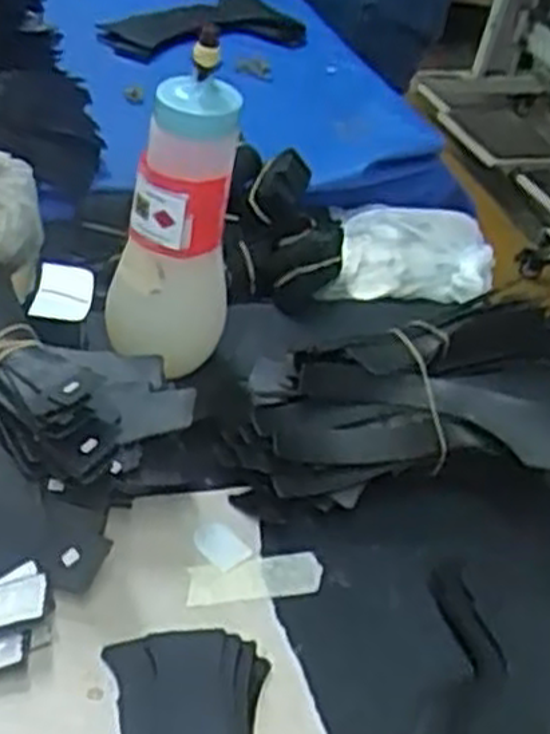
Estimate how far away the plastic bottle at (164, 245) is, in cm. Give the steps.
Endpoints: (232, 85), (164, 375)
Real size ≈ 16.5 cm
Size in the image = √((232 - 164)² + (375 - 85)²) = 298 px
Focal length ≈ 970 px
Depth = focal length · real size / size in the image = 970 · 16.5 / 298 = 53.7 cm
